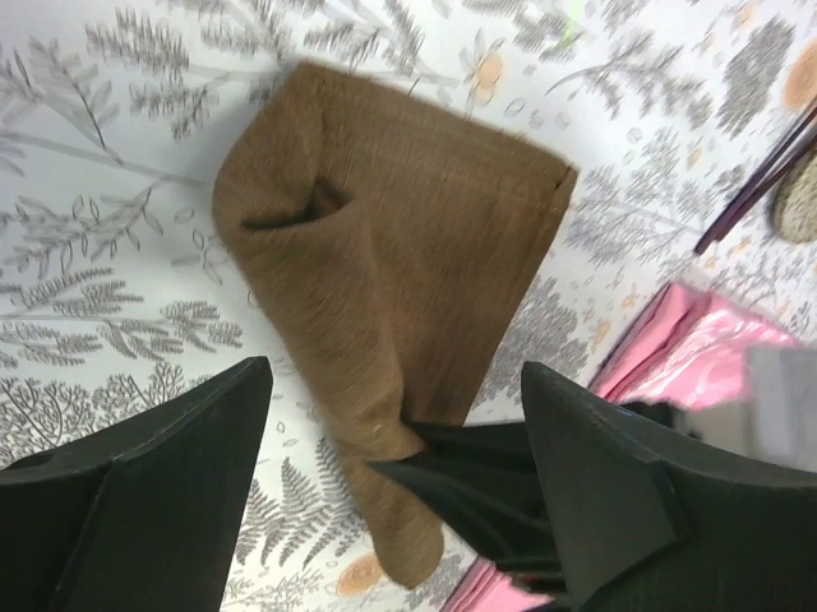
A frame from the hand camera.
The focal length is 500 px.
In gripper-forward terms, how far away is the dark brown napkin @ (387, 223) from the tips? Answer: Close to 2.9 inches.
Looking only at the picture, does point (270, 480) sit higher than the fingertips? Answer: No.
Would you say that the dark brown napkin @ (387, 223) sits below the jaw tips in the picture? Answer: No.
